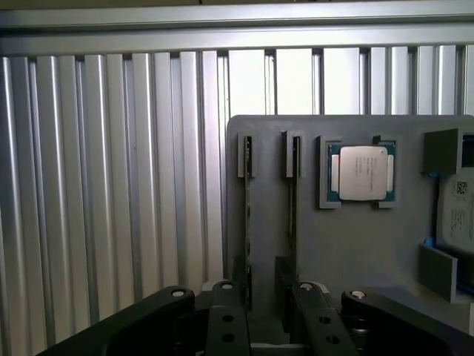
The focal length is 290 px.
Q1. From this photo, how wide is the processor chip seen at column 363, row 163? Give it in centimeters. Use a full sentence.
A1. The span of the processor chip seen at column 363, row 163 from edge to edge is 4 cm.

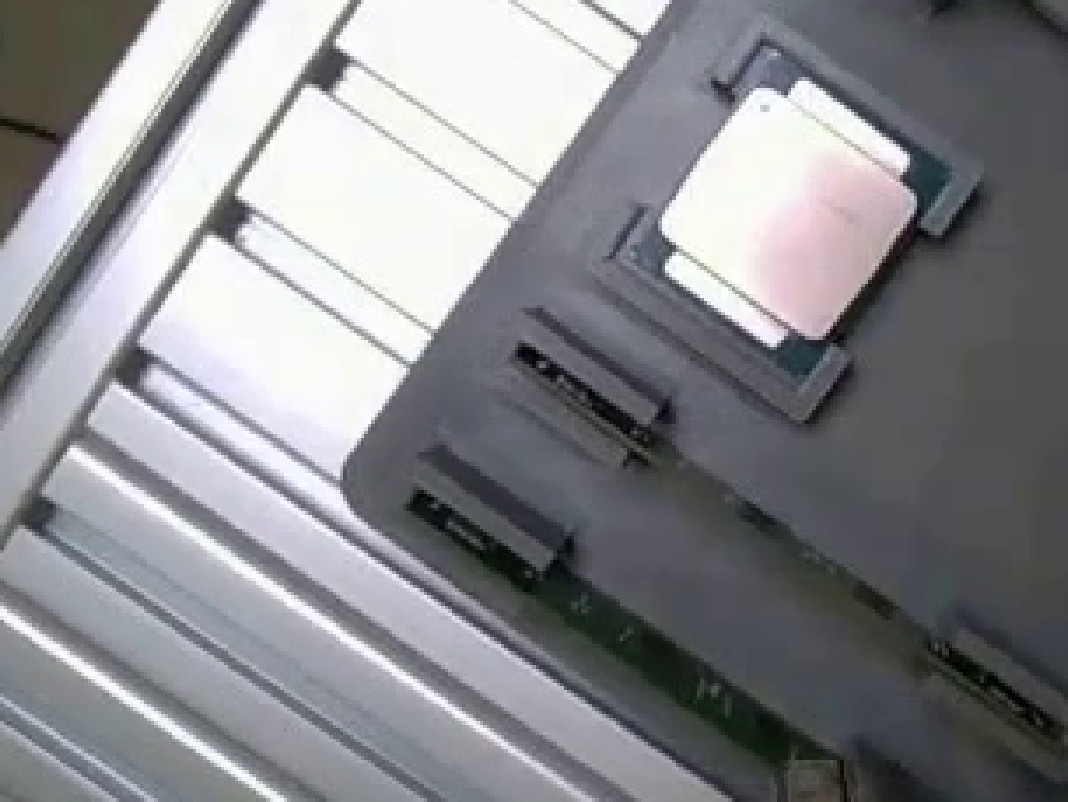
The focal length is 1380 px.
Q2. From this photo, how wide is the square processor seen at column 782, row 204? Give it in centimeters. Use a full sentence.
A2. The span of the square processor seen at column 782, row 204 from edge to edge is 4 cm.

